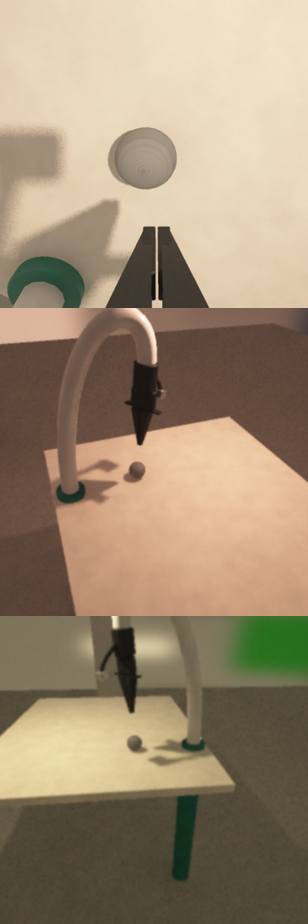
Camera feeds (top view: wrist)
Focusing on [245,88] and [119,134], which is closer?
[245,88]

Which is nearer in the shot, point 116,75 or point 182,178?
point 116,75

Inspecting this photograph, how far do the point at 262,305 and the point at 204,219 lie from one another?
0.15m

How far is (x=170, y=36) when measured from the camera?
0.24 m

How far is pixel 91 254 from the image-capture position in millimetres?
327

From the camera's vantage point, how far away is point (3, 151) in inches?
11.13

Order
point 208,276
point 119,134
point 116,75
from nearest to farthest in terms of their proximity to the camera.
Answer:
point 116,75
point 119,134
point 208,276

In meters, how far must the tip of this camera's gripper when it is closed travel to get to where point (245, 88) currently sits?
0.17

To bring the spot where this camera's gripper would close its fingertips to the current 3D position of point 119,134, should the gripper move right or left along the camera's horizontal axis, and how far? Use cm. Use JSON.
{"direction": "left", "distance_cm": 3.6}

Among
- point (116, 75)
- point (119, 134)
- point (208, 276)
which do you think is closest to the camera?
point (116, 75)

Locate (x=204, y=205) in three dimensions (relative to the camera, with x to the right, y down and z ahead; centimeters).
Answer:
(5.5, 5.6, 29.7)

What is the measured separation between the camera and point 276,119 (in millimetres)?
261

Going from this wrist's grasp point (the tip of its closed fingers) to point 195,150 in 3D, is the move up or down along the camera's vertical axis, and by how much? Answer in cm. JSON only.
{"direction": "up", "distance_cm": 4.9}

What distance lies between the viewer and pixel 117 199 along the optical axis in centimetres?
29.9

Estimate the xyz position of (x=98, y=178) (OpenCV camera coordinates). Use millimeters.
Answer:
(-59, 26, 290)

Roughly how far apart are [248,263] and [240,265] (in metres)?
0.01

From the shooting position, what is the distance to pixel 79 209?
305 millimetres

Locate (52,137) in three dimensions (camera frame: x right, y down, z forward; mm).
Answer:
(-103, -16, 276)

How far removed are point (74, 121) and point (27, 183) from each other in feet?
0.30

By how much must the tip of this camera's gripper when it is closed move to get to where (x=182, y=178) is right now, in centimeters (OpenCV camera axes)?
(2.8, -2.0, 13.9)

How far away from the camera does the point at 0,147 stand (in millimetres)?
282

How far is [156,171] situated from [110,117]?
79 mm

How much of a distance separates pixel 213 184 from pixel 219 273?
0.12 meters

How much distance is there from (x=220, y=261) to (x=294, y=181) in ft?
0.41

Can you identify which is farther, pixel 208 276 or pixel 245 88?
pixel 208 276

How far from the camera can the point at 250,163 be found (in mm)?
278

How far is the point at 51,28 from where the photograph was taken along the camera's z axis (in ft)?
0.79
